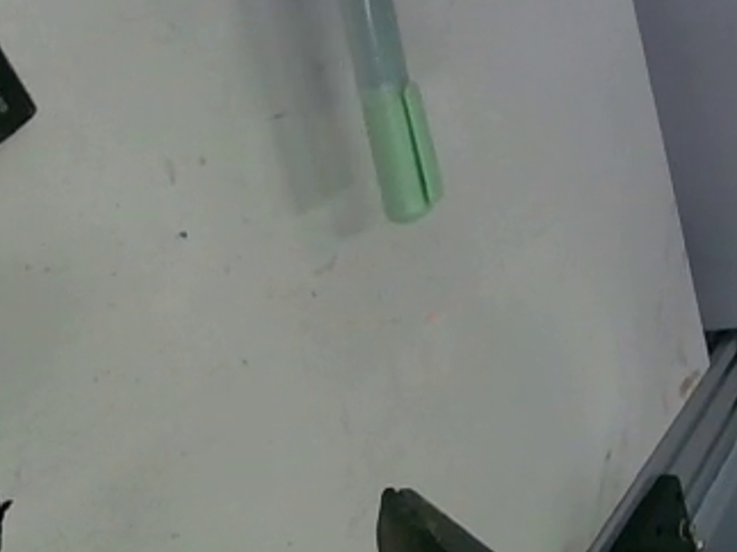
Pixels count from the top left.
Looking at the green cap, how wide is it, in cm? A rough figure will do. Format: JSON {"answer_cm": 2}
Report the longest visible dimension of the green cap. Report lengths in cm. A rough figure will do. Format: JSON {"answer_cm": 5}
